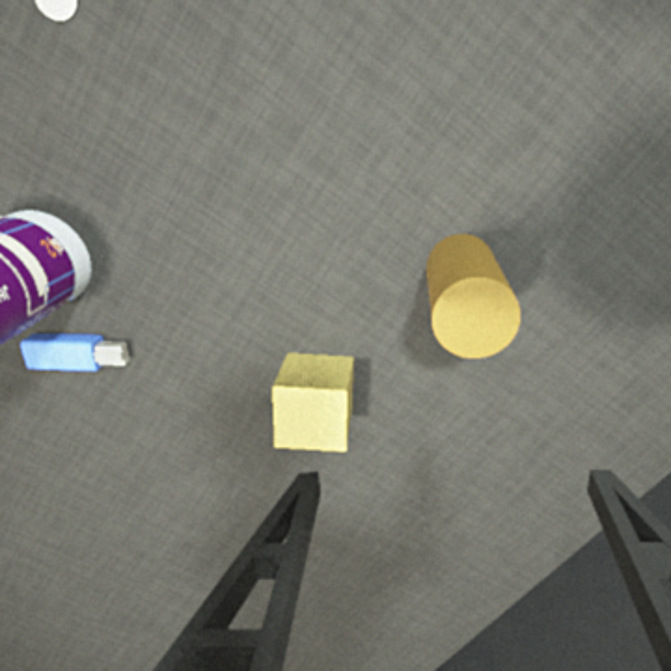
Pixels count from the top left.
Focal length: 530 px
How do I get my jaws over to the cylinder? Need all three directions. Give it in centimetres. Roughly is fine.
Answer:
right by 1 centimeter, up by 0 centimeters, forward by 11 centimeters
Along the gripper's pointing direction, how far is the fingertip plane from the block in centimetres? Roughly is fine.
Answer:
14 centimeters
Do I correct left or right to get aligned with the plug?
Answer:
left
Figure out whether the block lies left or right of the hand.
Answer:
left
to reach pixel [621, 420] do the jaws go right?
Answer:
yes
